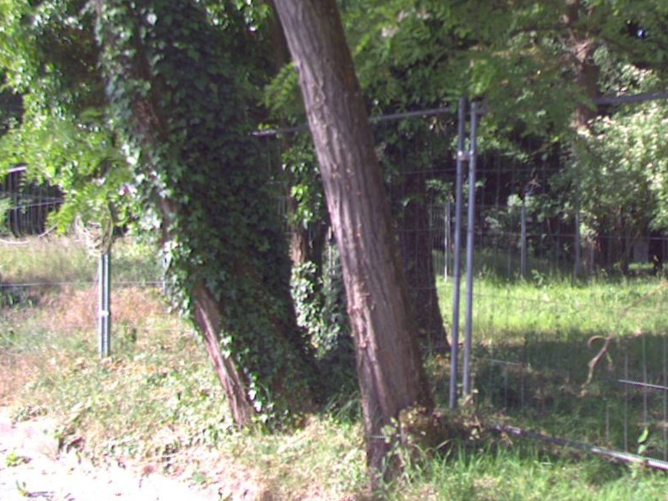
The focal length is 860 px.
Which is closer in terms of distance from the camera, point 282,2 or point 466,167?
point 282,2

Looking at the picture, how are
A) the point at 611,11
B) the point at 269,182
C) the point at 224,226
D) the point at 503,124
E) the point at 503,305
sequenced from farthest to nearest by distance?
the point at 503,305 > the point at 269,182 > the point at 224,226 > the point at 503,124 > the point at 611,11

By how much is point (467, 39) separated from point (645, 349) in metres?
4.64

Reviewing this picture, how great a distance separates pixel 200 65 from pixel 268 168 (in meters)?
0.75

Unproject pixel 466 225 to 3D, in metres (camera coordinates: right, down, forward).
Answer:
(0.75, -0.14, 4.80)

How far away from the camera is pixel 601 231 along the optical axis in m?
25.4

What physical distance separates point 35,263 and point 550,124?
13.4 metres

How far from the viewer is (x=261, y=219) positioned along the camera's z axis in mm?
5454

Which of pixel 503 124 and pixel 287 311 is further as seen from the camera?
pixel 287 311

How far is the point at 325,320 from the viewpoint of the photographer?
6.64 metres

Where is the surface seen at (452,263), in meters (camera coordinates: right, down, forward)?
(0.68, 0.07, 4.86)

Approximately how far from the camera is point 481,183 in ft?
16.2

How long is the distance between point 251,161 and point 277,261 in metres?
0.64

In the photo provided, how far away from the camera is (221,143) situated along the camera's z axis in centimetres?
541

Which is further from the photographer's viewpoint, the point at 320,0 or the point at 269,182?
the point at 269,182

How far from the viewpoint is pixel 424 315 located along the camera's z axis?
739cm

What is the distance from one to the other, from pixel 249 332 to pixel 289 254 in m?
4.61

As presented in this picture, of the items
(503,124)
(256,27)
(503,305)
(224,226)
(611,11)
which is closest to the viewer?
(611,11)

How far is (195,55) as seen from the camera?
536cm

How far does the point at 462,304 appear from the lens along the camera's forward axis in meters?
4.99

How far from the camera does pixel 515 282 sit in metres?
18.2

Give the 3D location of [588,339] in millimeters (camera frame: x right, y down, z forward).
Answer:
(2957, 990, 9775)

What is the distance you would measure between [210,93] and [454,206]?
5.50ft
